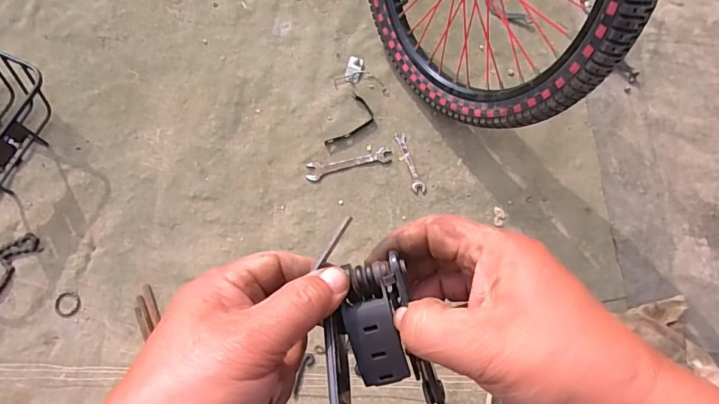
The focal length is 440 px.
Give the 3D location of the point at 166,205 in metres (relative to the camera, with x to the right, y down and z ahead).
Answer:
(-0.315, 0.005, 0.727)

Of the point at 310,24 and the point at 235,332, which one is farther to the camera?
the point at 310,24

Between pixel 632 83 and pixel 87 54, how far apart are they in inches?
39.80

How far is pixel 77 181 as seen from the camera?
72.4 cm

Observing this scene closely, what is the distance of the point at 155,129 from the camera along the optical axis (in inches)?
30.15

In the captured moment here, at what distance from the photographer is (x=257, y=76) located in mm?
807

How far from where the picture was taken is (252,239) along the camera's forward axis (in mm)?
732

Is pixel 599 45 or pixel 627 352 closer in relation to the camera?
pixel 627 352

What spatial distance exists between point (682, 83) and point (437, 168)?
0.529 metres

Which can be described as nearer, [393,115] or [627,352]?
[627,352]

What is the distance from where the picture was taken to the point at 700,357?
2.076ft

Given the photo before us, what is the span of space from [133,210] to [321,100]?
1.201ft

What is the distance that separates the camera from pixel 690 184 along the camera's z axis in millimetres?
800

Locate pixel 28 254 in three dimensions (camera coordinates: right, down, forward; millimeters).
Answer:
(-514, 81, 691)

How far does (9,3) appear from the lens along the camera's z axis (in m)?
0.801

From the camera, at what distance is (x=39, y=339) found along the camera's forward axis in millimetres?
663

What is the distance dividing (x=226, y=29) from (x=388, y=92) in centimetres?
32.5

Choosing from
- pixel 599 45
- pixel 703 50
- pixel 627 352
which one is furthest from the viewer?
pixel 703 50

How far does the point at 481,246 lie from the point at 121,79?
2.556 feet

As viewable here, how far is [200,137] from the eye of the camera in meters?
0.766

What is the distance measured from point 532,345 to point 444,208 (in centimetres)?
58.2

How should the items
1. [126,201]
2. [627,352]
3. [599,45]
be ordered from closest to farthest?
1. [627,352]
2. [599,45]
3. [126,201]

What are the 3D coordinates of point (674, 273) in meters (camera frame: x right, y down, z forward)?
(0.526, 0.119, 0.744)
